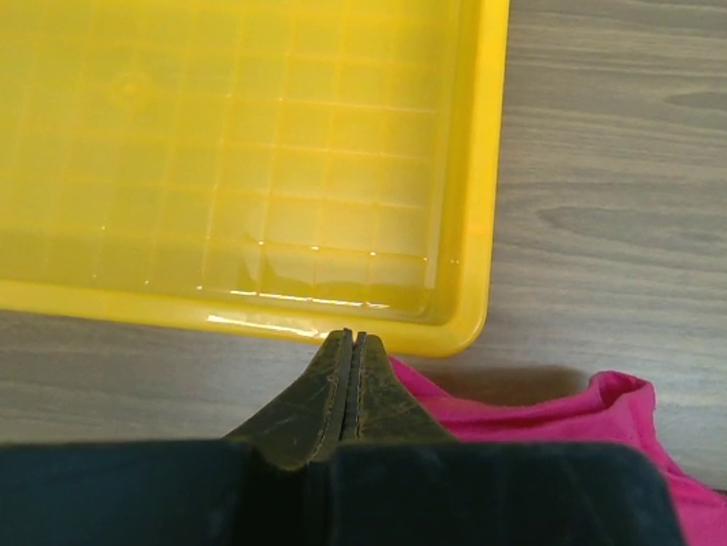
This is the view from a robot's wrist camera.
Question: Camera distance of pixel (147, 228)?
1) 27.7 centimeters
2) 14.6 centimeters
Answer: 1) 27.7 centimeters

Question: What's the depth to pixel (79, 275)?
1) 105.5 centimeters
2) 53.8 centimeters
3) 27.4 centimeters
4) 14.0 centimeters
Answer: 3) 27.4 centimeters

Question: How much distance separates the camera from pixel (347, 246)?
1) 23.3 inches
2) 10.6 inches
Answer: 2) 10.6 inches

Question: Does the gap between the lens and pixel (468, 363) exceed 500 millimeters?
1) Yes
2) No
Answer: 2) No

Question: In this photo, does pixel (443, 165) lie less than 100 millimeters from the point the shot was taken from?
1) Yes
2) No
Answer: 2) No

